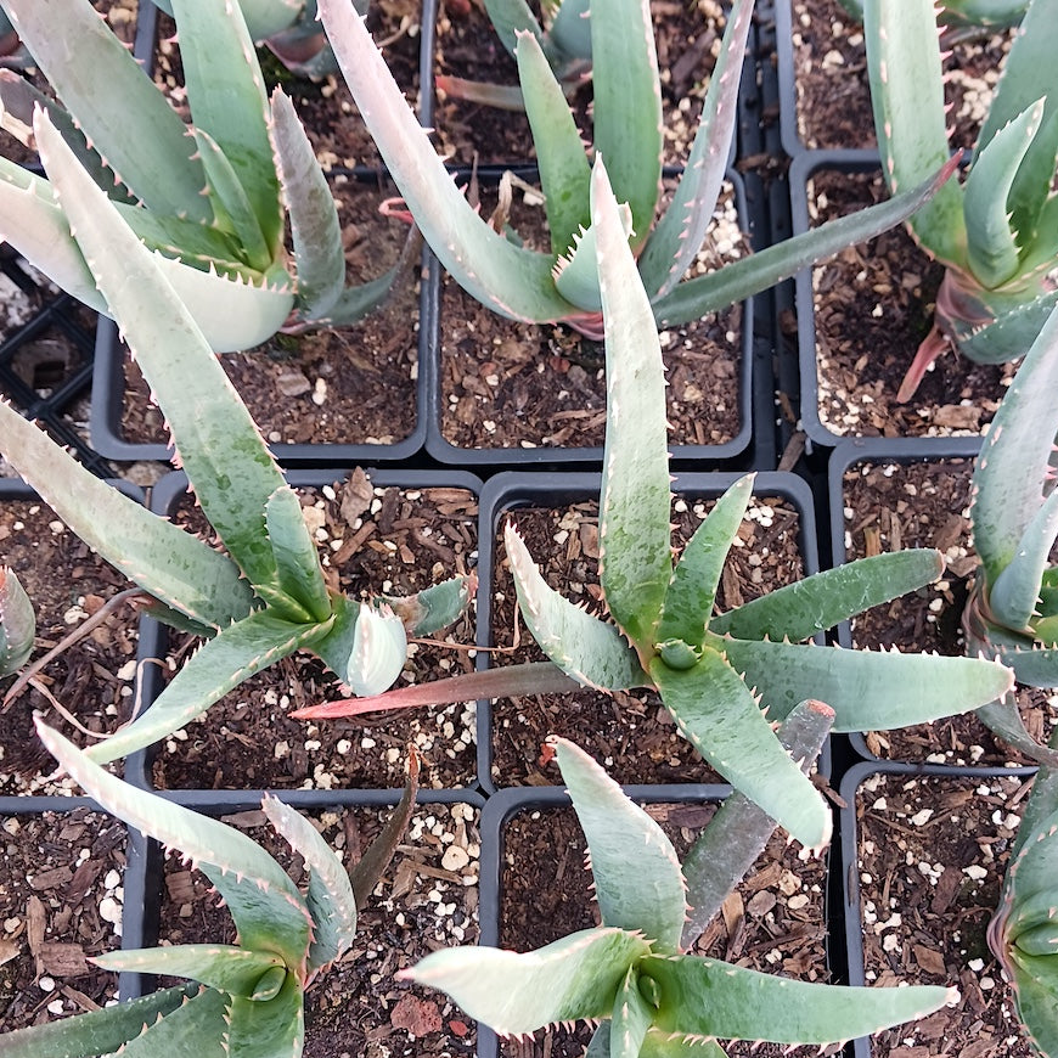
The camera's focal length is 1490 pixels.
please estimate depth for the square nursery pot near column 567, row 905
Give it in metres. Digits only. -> 0.410
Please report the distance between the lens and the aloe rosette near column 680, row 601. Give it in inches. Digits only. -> 13.9
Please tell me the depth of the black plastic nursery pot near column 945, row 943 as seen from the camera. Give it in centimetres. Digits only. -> 41.3
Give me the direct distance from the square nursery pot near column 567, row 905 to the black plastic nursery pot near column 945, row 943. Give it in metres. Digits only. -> 0.106
